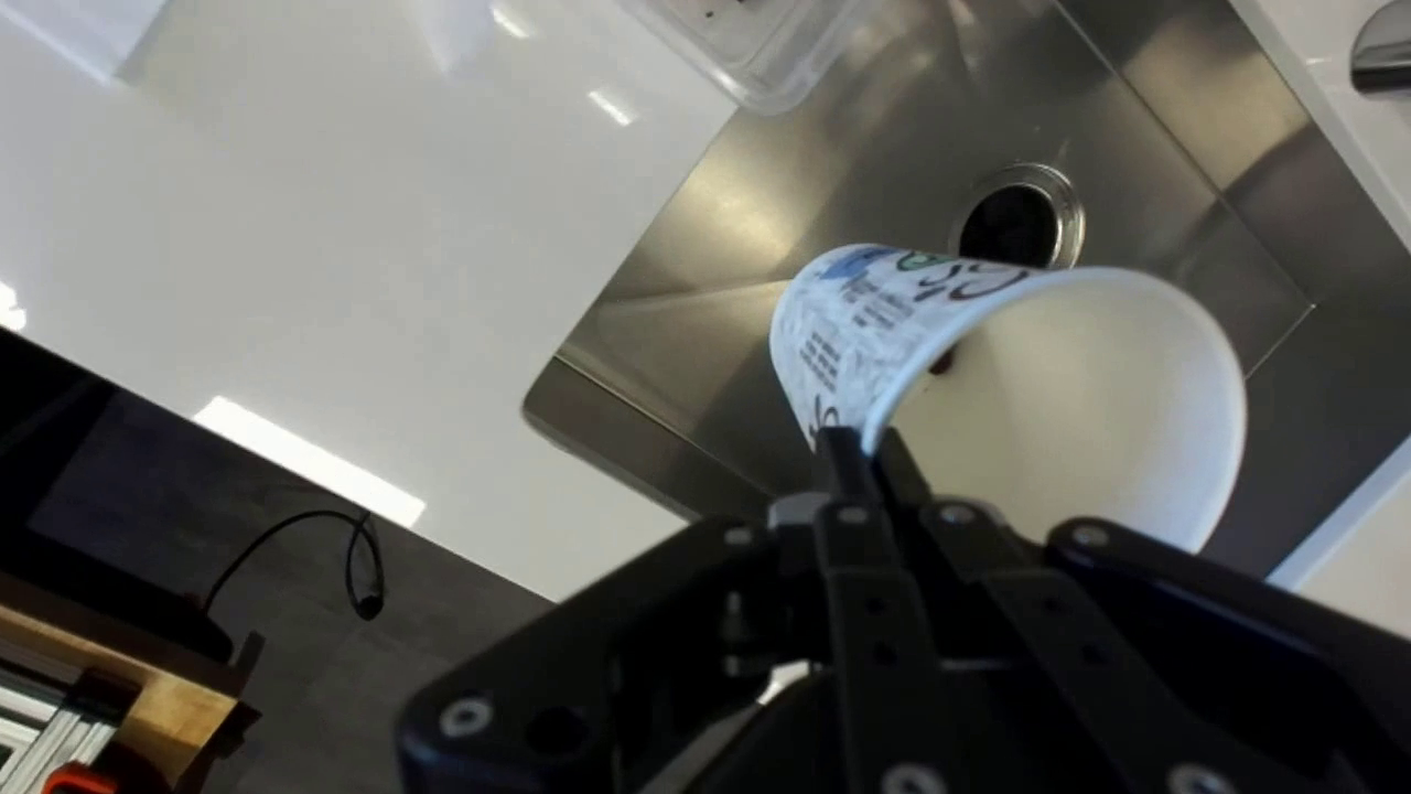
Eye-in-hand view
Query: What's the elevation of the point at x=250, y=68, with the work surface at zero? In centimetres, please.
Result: It's 0.0 centimetres up.
